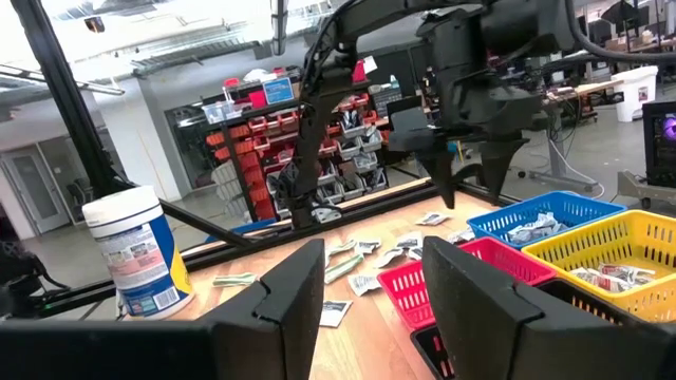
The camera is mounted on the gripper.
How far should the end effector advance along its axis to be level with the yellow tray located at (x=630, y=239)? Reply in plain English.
Something like 0.251m.
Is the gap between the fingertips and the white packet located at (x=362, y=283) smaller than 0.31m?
no
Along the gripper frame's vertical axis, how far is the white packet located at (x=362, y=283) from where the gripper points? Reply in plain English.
The gripper should go 0.246m down.
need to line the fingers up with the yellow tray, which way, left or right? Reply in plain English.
Right, that's it.
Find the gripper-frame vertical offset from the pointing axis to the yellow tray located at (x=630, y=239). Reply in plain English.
It's 0.131m down in the gripper's frame.
